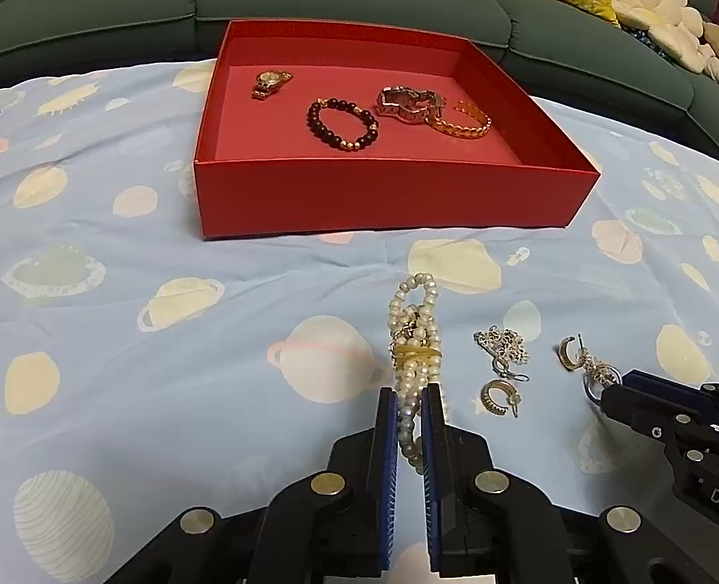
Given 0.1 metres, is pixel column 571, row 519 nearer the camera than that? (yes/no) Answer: Yes
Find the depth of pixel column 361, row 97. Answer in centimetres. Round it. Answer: Around 34 centimetres
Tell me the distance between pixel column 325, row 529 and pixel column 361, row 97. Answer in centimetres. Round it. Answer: Around 34 centimetres
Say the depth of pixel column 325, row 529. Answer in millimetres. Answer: Around 69 millimetres
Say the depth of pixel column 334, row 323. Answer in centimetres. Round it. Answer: Around 19 centimetres
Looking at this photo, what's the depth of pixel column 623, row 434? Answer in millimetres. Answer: Around 176 millimetres
